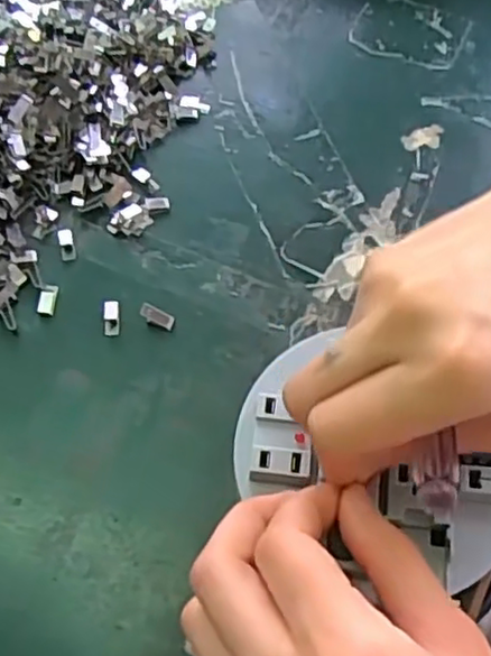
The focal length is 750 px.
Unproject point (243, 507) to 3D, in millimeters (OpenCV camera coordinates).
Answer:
(0, 57, 236)

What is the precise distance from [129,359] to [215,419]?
0.044 m

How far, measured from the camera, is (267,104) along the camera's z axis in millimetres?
365

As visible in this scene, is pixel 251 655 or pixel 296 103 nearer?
pixel 251 655

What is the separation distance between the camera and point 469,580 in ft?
0.802

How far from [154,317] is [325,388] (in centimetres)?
11.1

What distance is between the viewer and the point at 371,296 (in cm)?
21.5

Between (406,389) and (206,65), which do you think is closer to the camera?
(406,389)

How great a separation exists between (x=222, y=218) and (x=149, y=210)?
33 millimetres

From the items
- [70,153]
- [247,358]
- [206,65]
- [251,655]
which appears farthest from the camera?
[206,65]

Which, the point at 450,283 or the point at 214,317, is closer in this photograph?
the point at 450,283

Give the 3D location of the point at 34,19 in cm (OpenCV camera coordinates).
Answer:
(-10.2, -14.9, 36.4)

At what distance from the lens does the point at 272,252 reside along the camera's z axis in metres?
0.325

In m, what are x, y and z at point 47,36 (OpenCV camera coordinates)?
(-0.094, -0.139, 0.359)

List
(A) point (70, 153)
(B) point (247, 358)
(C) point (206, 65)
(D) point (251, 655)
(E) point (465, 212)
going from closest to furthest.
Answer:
1. (D) point (251, 655)
2. (E) point (465, 212)
3. (B) point (247, 358)
4. (A) point (70, 153)
5. (C) point (206, 65)

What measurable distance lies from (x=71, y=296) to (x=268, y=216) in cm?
9.3

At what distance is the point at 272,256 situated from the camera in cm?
32.4

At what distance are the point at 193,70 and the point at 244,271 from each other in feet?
0.394

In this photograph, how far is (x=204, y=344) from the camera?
12.02 inches

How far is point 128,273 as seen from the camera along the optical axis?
1.053ft

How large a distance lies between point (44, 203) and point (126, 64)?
0.084 metres

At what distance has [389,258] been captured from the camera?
22.2 centimetres

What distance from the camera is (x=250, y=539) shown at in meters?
0.223
